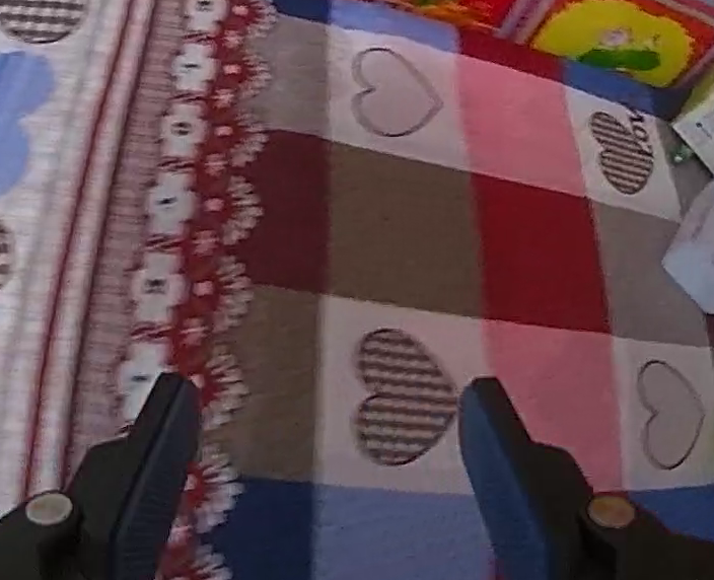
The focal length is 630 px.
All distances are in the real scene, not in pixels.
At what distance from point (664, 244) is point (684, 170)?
0.067 meters

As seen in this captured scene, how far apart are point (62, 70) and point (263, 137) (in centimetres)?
10.8

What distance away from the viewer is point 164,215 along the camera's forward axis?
0.840ft

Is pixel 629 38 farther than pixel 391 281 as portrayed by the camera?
Yes

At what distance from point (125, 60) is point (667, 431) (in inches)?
13.13

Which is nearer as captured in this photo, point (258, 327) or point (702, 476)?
point (258, 327)

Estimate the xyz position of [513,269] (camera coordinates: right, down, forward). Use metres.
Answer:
(0.076, -0.009, 0.295)

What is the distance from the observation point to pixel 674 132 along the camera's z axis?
372 millimetres

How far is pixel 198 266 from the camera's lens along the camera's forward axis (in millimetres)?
253

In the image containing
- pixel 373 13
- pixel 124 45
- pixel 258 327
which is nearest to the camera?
pixel 258 327

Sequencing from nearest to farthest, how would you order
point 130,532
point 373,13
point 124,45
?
1. point 130,532
2. point 124,45
3. point 373,13

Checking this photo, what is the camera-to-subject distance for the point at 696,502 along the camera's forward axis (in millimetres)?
276

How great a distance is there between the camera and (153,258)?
0.248m

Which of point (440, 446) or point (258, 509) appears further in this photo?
point (440, 446)

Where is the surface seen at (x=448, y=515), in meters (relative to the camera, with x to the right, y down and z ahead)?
(0.038, 0.093, 0.242)

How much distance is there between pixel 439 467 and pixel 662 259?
0.184 meters

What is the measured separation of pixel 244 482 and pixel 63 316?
3.80 inches

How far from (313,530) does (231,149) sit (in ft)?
0.557

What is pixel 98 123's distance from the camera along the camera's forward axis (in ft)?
0.861

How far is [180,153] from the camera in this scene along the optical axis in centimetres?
26.8

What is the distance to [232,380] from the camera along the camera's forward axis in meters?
0.239

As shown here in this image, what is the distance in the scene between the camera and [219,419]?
23.3cm

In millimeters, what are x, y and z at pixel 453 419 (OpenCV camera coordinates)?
(41, 55, 259)
